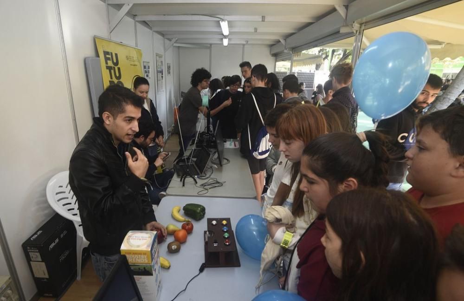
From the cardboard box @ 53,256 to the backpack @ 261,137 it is 1.54 meters.
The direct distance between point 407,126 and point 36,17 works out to 2.31 meters.
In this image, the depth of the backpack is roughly 2.12 meters.
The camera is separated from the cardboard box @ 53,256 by 1.58 meters.
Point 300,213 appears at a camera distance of 1.12 meters.
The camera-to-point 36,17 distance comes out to 1.57 meters.
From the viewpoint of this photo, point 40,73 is 1.60 meters away.
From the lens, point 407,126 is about 1.73 meters away.
